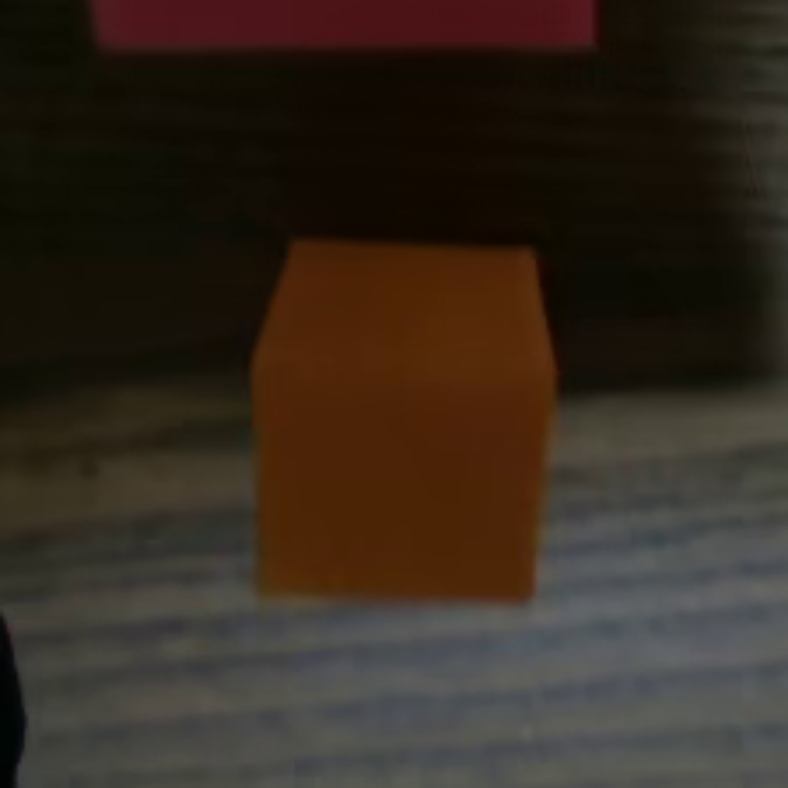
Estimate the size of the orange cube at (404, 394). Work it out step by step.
Real size ≈ 3.5 cm
Edges: (404, 246), (404, 600)
Apparent size = 600 - 246 = 354 px
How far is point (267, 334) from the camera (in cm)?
9.9
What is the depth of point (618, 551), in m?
0.135
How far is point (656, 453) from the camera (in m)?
0.130
